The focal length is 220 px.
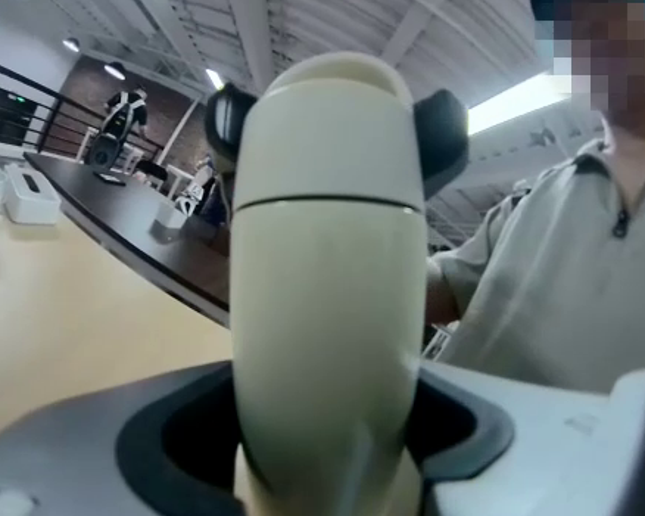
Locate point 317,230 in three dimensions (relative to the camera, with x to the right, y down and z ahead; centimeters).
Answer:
(-0.2, -0.8, 6.6)

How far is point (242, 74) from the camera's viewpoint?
2.970 metres

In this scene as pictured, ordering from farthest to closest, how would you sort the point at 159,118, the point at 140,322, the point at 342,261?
the point at 159,118 > the point at 140,322 > the point at 342,261

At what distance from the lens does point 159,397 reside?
0.058 m

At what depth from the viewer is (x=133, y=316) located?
316mm

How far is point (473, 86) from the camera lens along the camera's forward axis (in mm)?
1459

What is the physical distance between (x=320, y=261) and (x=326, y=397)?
0.149 ft

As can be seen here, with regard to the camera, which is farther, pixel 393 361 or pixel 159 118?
pixel 159 118

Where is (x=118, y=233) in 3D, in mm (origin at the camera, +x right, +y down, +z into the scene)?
(-599, -70, 506)

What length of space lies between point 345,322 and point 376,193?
4.2 cm

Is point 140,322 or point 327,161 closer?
point 327,161

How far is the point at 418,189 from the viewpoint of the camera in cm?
7.9

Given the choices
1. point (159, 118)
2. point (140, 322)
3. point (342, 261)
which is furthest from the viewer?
point (159, 118)

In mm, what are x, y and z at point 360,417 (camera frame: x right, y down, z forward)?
(14, 57, 69)

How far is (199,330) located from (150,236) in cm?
44.7

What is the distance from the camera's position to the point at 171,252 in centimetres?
61.9

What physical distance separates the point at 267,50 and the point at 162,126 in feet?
9.333

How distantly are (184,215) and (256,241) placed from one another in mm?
979

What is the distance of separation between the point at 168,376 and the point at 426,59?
98.76 inches

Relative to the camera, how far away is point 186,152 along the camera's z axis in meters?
3.636

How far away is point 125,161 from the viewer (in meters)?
2.126

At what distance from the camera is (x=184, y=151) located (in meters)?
3.627

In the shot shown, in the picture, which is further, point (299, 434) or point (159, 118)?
point (159, 118)
